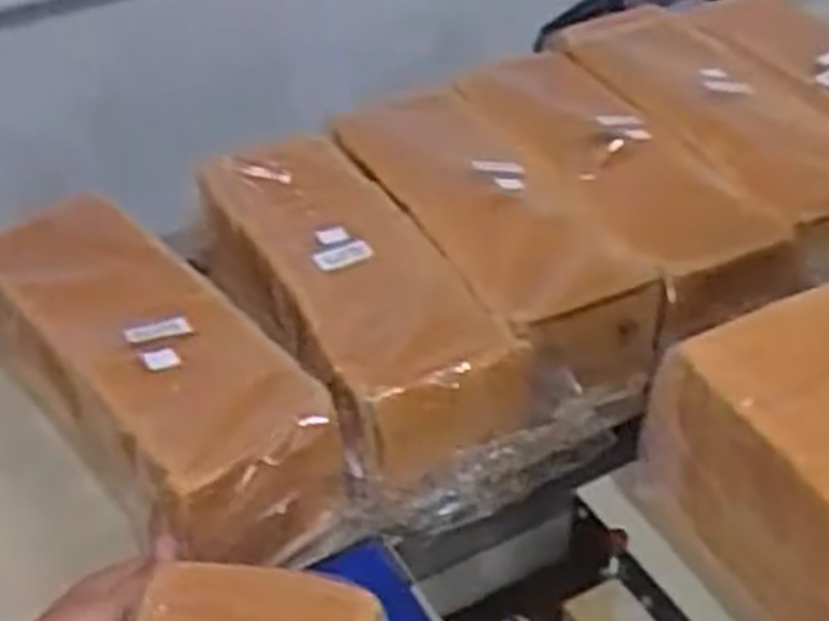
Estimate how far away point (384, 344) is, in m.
0.866
